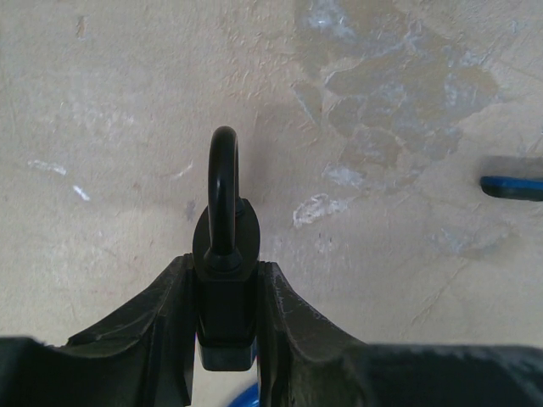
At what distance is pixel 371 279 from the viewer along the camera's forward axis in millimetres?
208

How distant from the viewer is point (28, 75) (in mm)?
152

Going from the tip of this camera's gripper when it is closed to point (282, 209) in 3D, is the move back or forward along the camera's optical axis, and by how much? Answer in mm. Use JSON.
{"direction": "forward", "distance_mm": 40}

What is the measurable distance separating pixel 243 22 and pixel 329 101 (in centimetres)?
5.2

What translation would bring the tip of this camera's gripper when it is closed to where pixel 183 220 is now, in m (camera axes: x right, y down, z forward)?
(-0.028, -0.017, 0.035)

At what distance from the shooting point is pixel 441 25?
0.168 meters

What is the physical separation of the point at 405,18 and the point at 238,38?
7.4 centimetres

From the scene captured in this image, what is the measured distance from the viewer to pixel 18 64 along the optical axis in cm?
15.0

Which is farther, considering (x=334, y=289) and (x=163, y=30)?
(x=334, y=289)

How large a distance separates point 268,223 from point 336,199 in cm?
3.7

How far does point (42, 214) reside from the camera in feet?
0.566

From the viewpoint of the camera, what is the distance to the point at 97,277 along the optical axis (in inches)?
7.37

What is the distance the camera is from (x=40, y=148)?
6.40 inches

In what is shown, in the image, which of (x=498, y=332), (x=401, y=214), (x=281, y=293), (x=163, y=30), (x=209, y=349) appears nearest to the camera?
(x=281, y=293)

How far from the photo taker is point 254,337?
0.133 metres

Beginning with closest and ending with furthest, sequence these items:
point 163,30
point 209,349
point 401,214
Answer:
1. point 209,349
2. point 163,30
3. point 401,214

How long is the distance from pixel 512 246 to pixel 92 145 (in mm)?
228

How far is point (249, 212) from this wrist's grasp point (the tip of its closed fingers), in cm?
2.3

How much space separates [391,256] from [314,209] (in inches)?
2.08

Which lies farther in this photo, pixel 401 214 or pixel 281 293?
pixel 401 214

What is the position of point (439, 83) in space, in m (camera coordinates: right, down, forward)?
(0.079, -0.056, 0.176)

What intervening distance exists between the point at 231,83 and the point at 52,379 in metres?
0.146

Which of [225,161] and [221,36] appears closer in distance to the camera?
[225,161]

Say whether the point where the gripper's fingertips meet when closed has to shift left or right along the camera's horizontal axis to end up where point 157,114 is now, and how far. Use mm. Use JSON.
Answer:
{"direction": "left", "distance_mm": 35}

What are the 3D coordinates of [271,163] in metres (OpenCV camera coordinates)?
(-0.001, -0.020, 0.179)

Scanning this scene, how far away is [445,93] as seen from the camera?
0.584ft

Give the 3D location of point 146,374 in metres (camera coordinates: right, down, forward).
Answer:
(-0.022, 0.030, 0.062)
